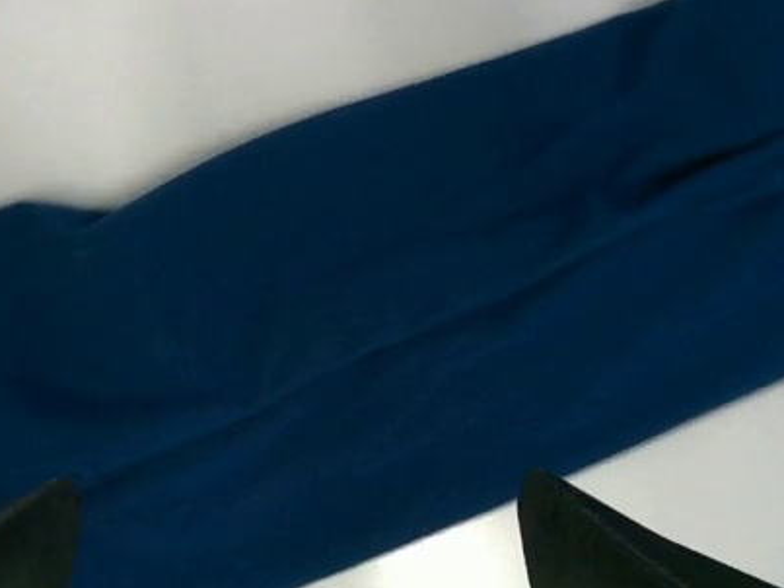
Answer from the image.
(1) Along the viewing direction, how far away is the cloth at (x=302, y=359) (cm)?
Solution: 30.5cm.
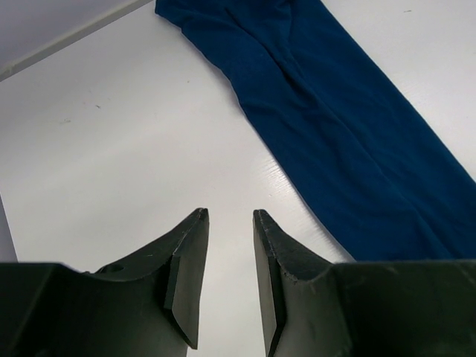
(2) Along the viewing direction, how far away is the cloth at (x=361, y=156) (cm)?
Solution: 35.0cm.
